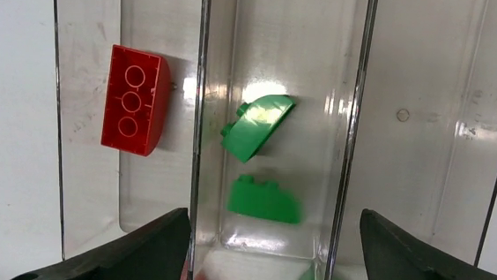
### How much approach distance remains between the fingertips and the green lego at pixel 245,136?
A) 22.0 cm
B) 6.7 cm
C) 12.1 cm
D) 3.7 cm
B

